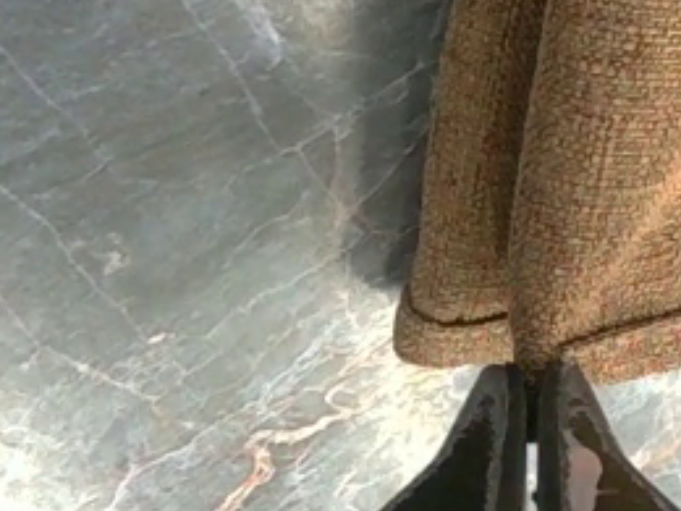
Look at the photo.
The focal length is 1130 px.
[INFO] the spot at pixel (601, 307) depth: 16 cm
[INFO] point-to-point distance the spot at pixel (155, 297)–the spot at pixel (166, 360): 1 cm
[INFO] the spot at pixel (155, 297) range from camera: 16 cm
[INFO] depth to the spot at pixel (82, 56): 14 cm
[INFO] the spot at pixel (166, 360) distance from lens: 17 cm
